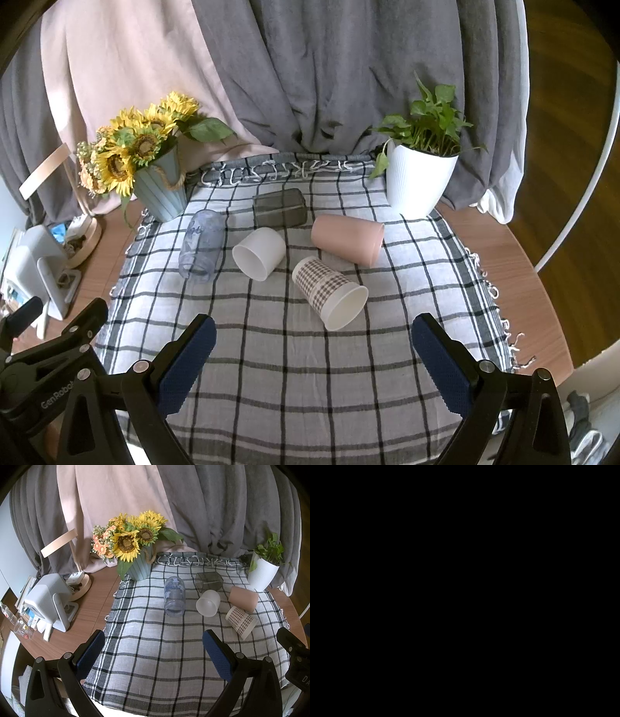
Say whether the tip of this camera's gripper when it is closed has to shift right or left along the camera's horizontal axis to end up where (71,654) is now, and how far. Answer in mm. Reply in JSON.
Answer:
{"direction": "left", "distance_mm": 58}

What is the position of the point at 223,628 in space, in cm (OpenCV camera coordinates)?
(20.8, 9.5, 30.2)

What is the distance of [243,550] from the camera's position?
0.471m

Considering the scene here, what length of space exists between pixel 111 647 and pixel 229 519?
2.099 feet

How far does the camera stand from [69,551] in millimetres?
591

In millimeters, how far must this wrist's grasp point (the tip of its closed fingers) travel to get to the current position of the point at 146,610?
253

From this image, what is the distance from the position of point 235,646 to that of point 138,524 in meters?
0.455

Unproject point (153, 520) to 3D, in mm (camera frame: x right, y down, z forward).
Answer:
(0, -256, 342)

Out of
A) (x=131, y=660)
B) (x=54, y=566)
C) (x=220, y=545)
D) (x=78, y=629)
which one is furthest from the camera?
(x=54, y=566)

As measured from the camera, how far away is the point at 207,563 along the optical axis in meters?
0.515

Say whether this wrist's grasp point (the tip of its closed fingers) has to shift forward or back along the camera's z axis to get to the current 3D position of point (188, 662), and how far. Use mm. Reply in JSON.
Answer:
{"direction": "forward", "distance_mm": 127}

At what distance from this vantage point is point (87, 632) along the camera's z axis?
1.142 ft

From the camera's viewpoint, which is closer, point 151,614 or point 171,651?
point 171,651

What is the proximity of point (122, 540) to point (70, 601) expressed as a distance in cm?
37.3

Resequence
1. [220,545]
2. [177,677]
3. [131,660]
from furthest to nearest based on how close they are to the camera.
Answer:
[220,545] > [131,660] > [177,677]

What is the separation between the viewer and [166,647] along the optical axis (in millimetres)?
292

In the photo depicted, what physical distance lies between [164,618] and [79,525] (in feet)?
1.986

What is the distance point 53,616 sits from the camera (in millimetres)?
291

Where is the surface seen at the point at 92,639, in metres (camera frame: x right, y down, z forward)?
(-0.049, 0.035, 0.083)

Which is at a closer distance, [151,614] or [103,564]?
[151,614]

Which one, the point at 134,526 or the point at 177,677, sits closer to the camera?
the point at 177,677

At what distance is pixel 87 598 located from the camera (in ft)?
1.533

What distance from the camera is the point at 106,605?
1.393 ft

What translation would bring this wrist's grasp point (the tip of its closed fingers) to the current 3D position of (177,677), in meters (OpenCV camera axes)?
(0.056, 0.158, 0.102)

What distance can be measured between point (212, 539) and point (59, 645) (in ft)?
2.525

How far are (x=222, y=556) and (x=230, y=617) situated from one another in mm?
363

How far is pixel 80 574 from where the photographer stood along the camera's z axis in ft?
1.679
